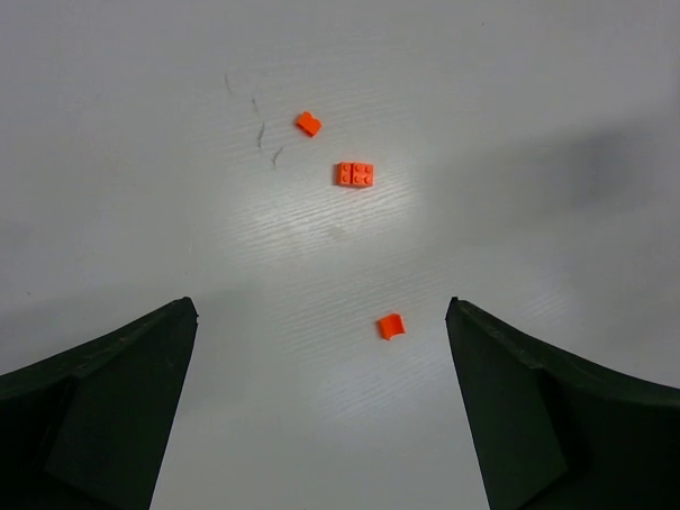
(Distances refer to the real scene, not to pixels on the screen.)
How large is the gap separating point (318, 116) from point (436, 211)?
0.396 feet

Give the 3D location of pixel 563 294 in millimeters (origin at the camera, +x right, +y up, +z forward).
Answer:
(209, -37, 410)

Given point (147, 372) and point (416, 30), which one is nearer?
point (147, 372)

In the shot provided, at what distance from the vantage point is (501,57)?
0.378m

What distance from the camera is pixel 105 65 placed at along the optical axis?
268 mm

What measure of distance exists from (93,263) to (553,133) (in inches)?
15.32

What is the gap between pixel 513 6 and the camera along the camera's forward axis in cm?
38.1

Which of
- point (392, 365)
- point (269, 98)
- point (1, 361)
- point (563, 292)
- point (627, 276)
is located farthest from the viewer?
point (627, 276)

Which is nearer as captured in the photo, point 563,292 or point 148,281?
point 148,281

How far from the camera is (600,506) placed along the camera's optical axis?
6.8 cm

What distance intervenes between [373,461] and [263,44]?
1.045 ft

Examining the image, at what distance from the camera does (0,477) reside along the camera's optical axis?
6.5cm

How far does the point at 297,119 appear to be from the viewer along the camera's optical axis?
31.3 centimetres

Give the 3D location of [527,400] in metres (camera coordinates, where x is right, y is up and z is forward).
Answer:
(0.038, -0.029, 0.088)

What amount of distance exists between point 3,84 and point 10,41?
26 mm

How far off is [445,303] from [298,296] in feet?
0.413

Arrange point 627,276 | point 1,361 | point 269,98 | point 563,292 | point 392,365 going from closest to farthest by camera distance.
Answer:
point 1,361
point 269,98
point 392,365
point 563,292
point 627,276

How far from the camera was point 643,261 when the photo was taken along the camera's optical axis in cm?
45.0

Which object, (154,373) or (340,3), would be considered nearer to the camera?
(154,373)

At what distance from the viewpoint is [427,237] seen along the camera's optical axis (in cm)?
35.4

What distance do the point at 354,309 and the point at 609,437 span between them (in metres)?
0.273

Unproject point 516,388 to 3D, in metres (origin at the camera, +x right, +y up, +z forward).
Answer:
(0.038, -0.028, 0.094)

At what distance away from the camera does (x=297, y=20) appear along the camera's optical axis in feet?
1.021
